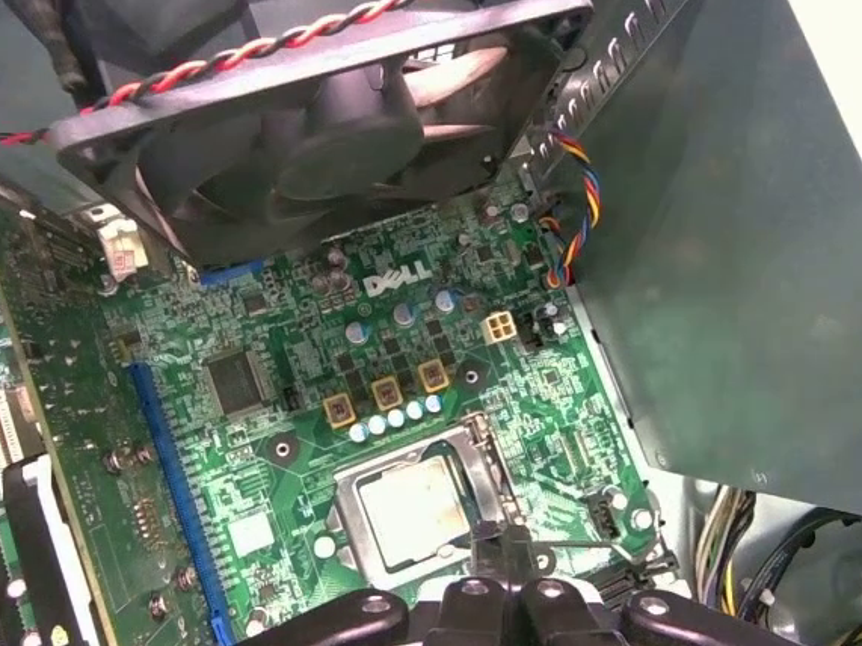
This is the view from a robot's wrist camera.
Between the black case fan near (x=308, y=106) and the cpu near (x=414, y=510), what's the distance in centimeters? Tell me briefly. Best guess: 15.0 centimeters.
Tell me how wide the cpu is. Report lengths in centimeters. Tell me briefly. Approximately 3.4 centimeters.
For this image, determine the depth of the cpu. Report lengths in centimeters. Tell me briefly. About 21.7 centimeters.
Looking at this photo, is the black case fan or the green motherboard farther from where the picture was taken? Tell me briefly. My answer is the green motherboard.
